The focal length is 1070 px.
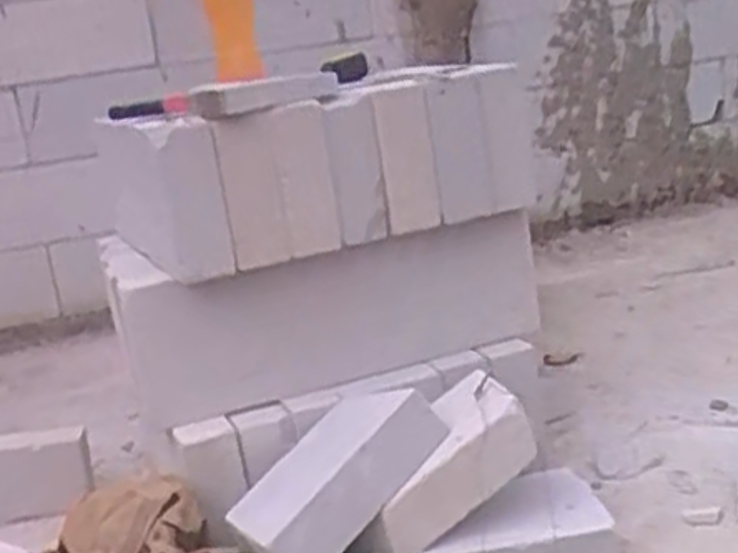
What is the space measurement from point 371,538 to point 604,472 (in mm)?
468

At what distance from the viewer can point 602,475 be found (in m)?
1.549

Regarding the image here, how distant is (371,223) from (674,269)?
1520 millimetres

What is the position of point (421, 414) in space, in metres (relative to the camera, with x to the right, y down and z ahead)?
(0.063, 0.167, 1.297)

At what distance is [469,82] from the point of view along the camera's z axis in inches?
60.10

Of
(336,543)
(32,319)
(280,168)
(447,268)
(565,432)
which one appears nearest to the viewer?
(336,543)

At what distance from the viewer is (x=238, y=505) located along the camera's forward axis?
131.8 cm

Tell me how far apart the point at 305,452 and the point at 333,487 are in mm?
120

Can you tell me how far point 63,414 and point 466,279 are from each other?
100.9cm

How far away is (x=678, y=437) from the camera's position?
1.679m

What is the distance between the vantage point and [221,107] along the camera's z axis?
1.364 meters

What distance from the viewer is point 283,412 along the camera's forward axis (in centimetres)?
146.1

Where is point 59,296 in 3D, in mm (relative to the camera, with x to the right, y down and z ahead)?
(-784, 51, 2748)

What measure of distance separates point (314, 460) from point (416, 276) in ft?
1.235

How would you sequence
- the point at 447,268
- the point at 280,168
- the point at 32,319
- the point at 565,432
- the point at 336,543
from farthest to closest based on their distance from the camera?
the point at 32,319
the point at 565,432
the point at 447,268
the point at 280,168
the point at 336,543

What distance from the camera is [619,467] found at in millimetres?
1580

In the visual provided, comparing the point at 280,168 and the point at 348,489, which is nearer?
the point at 348,489

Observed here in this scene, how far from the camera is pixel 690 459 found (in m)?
1.569

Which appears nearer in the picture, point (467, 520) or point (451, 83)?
point (467, 520)

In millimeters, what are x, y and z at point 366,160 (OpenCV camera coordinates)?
(-3, -157, 1463)

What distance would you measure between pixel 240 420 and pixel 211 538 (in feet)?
0.621

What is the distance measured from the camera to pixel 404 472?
4.023ft

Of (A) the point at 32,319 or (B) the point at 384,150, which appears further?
(A) the point at 32,319
